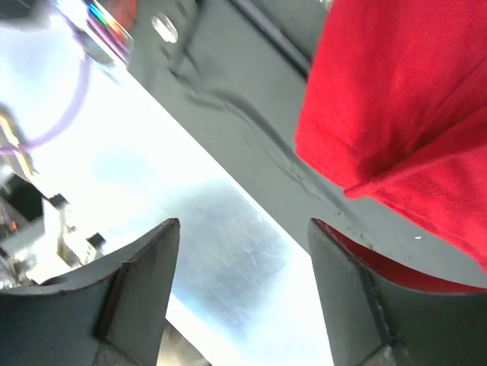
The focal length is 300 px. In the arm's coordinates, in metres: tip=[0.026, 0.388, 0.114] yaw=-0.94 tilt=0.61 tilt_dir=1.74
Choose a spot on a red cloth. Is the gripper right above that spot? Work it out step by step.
Red cloth: pixel (393, 125)
Where the gripper would land: (313, 149)
Gap right in the picture ≈ 0.047 m
Gap up in the picture ≈ 0.025 m
Picture right, in the arm's axes = (cos(yaw), sin(yaw)) = (cos(-0.94), sin(-0.94)) = (0.590, -0.808)
Picture up, in the arm's axes = (-sin(yaw), cos(yaw)) = (0.808, 0.590)
Move = gap right × picture right + gap up × picture up = 0.047 × (0.590, -0.808) + 0.025 × (0.808, 0.590) = (0.048, -0.023) m
Goal = tip + move = (0.026, 0.388) + (0.048, -0.023) = (0.074, 0.365) m
Length of the move = √(0.048² + (-0.023)²) = 0.053 m
Lined up (within 0.02 m)? 0.053 ≥ 0.02, so no
